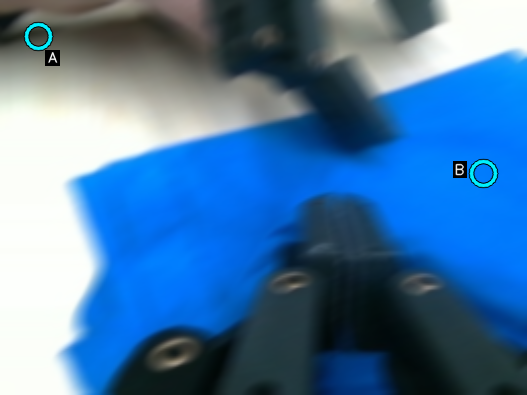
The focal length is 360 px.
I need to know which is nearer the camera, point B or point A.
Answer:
Point B
